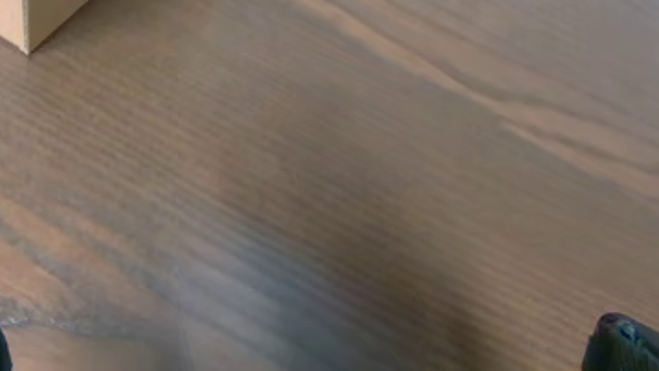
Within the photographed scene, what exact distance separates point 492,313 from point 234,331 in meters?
0.11

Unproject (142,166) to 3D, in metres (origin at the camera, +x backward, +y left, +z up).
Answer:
(-0.227, 0.073, 0.008)

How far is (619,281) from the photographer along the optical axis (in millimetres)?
293

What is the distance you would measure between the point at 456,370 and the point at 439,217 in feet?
0.22

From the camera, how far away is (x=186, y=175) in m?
0.23

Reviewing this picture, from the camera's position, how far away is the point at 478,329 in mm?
250

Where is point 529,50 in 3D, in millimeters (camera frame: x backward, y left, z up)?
(-363, -120, 82)

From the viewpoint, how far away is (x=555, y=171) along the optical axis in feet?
1.04

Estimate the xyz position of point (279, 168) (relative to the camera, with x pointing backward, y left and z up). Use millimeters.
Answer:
(-251, 21, 8)

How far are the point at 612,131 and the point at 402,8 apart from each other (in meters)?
0.14

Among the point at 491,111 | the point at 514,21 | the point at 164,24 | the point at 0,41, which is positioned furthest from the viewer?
the point at 514,21

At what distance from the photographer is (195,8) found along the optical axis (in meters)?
0.28

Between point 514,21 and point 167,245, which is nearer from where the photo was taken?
point 167,245

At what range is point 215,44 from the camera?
0.27m

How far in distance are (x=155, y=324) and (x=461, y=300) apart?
0.410ft

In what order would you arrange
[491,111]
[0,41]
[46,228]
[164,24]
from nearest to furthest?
[46,228]
[0,41]
[164,24]
[491,111]

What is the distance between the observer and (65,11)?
240mm

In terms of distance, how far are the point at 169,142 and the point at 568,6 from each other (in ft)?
0.98

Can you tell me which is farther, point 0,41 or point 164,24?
point 164,24

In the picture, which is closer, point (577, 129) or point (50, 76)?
point (50, 76)

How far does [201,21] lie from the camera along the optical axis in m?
0.28

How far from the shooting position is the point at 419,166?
0.924ft

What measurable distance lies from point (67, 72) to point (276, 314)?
0.423 feet
